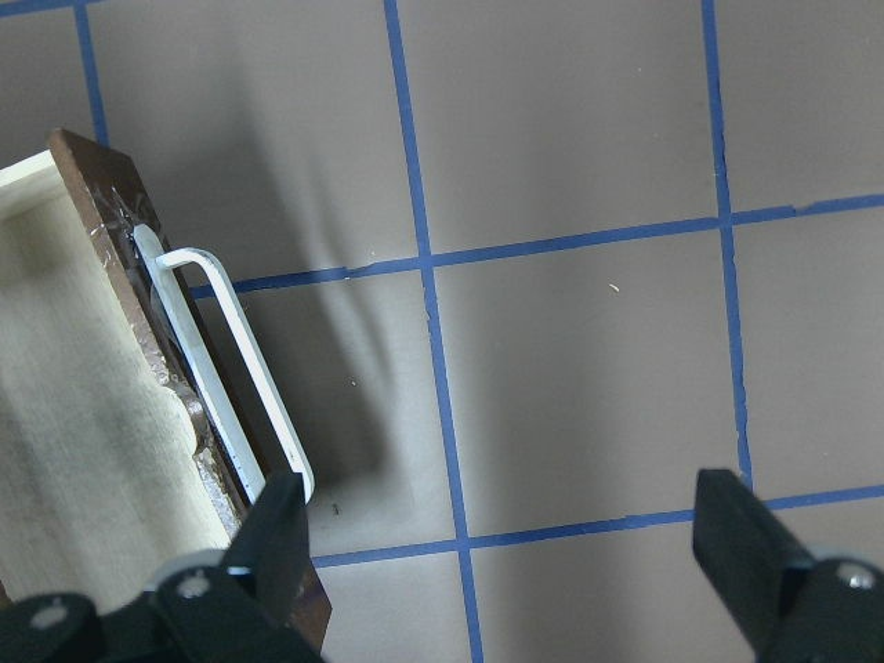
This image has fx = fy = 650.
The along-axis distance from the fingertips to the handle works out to 210 millimeters.
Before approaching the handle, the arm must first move 180 millimeters to the left and 33 millimeters up.
